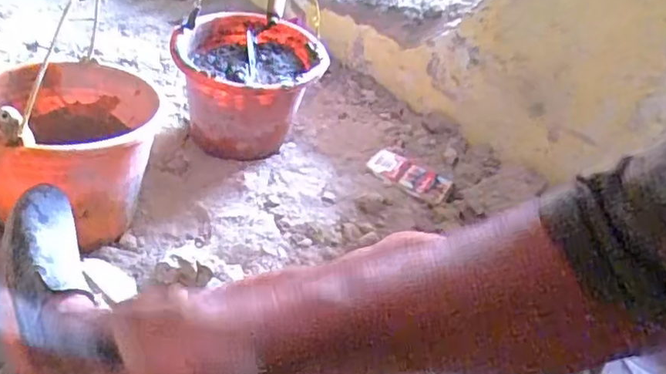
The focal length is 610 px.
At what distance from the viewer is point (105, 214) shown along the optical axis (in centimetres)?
83.3

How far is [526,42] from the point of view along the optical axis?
107.6 cm

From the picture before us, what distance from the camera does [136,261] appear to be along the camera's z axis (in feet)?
2.965

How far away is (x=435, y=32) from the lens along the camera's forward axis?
119.9cm

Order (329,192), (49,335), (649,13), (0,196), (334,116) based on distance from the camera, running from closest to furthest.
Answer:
1. (49,335)
2. (0,196)
3. (649,13)
4. (329,192)
5. (334,116)

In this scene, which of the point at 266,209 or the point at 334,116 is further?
the point at 334,116

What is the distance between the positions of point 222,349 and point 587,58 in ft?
2.872

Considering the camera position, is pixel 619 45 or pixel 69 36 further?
pixel 69 36

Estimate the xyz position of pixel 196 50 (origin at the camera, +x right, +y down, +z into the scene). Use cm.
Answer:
(-25.5, -25.4, 110.2)

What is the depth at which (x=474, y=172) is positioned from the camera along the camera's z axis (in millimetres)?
1140

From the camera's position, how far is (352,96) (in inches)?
50.68

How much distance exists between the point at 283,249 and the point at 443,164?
37.0cm

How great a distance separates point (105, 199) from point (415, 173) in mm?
559

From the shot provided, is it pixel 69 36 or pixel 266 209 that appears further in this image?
pixel 69 36

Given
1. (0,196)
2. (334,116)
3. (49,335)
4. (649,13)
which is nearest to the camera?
(49,335)

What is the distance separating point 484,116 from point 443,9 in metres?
0.245

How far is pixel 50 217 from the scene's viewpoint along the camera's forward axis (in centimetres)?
69.5

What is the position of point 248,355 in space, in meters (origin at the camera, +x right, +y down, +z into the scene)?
(-0.046, 0.091, 0.332)

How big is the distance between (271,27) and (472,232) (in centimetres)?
87.6

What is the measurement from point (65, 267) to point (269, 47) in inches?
24.72

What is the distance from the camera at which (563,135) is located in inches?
42.63

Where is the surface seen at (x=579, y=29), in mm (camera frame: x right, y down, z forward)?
(379, -247, 1014)

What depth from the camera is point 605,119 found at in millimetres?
1035
